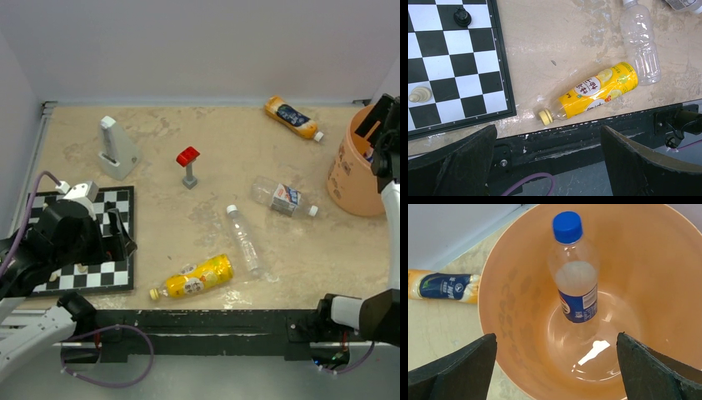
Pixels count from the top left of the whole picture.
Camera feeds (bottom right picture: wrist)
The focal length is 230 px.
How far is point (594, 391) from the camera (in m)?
0.386
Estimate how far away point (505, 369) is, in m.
0.218
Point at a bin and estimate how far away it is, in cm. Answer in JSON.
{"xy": [504, 308], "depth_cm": 27.6}
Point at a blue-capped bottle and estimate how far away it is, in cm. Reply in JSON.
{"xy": [575, 281], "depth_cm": 23.4}
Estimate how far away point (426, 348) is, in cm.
48.8
